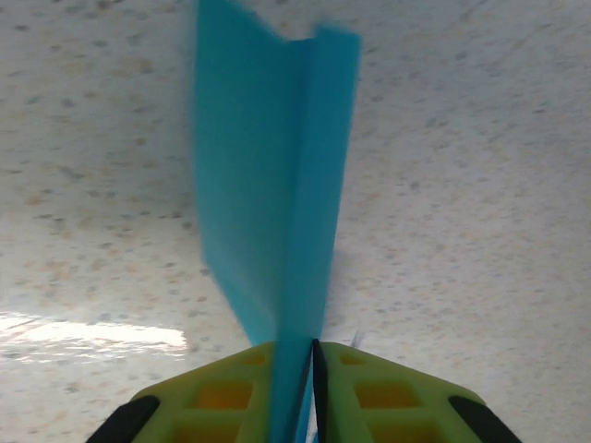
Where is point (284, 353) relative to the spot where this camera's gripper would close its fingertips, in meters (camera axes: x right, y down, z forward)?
(-0.004, -0.005, -0.010)

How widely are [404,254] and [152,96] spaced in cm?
14.0

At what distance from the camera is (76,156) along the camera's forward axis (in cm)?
11.9

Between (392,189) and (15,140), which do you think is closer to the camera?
(15,140)

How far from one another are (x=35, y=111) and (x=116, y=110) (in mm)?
23

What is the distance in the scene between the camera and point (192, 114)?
0.433 feet

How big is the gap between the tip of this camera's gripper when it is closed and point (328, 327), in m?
0.091

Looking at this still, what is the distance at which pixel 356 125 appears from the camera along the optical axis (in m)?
0.163

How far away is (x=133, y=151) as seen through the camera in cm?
12.6

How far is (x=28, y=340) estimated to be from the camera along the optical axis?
0.411ft

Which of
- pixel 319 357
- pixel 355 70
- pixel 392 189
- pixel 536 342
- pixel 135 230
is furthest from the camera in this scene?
pixel 536 342

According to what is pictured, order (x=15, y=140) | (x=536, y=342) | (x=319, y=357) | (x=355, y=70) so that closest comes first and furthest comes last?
1. (x=319, y=357)
2. (x=15, y=140)
3. (x=355, y=70)
4. (x=536, y=342)

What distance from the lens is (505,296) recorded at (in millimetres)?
242

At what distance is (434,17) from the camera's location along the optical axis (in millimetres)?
167

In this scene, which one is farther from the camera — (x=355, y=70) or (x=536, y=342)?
(x=536, y=342)

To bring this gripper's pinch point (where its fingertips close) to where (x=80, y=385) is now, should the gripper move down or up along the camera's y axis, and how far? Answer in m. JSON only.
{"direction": "down", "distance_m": 0.026}

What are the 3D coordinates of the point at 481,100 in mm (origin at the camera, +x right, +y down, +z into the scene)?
(99, -67, 192)

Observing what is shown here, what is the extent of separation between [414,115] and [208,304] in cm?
13.0

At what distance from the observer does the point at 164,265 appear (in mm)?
140

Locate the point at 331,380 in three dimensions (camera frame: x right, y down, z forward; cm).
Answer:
(0.7, 3.0, 6.9)

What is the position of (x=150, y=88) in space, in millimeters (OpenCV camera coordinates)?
(-51, -47, 124)

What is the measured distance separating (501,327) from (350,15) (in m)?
0.221

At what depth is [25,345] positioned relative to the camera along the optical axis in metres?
0.125

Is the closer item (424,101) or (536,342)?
(424,101)

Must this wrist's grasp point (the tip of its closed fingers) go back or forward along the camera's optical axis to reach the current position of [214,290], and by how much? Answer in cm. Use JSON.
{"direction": "forward", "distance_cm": 5.8}

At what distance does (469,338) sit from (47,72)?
25.7 cm
